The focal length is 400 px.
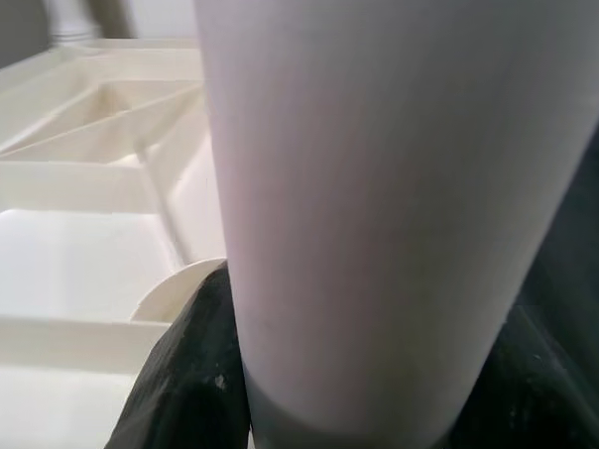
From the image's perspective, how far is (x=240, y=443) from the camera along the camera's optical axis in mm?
61

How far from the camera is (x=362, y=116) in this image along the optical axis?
43mm

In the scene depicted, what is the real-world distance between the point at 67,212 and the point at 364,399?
23.5cm

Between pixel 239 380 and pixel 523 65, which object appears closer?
pixel 523 65

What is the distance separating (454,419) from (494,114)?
0.04 metres

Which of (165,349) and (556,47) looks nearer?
(556,47)

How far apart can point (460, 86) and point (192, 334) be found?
49 millimetres

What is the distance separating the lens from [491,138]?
43mm

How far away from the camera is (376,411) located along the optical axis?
53 millimetres

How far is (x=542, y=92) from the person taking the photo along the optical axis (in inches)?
1.61

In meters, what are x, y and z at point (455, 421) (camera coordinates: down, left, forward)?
(0.030, -0.024, 0.061)

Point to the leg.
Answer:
(383,186)

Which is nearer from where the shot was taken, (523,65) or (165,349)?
(523,65)

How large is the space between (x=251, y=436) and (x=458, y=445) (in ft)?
0.11

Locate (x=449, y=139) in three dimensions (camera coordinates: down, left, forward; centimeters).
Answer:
(-0.9, -1.6, 4.3)

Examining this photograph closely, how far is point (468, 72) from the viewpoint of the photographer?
40 millimetres

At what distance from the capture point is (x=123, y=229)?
0.729ft

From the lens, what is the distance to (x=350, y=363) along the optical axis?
0.05m
